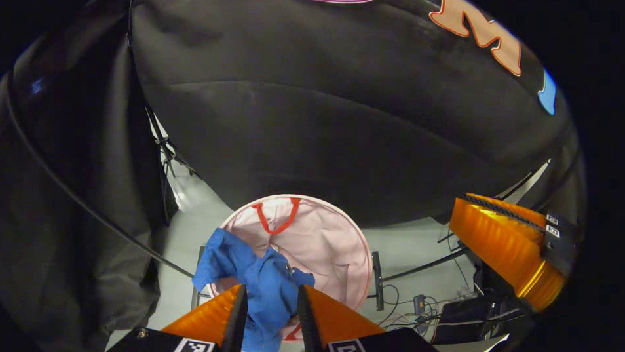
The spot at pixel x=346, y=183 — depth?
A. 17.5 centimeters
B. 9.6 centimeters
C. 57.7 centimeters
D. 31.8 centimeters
C
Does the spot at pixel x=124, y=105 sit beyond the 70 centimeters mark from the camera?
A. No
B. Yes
A
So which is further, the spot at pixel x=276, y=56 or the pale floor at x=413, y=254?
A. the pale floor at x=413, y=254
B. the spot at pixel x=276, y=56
A
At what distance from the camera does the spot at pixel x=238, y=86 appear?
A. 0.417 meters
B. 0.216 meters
A
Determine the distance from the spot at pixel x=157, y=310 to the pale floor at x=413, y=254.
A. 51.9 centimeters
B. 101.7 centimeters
B
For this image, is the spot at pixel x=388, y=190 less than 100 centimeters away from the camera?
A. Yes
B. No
A
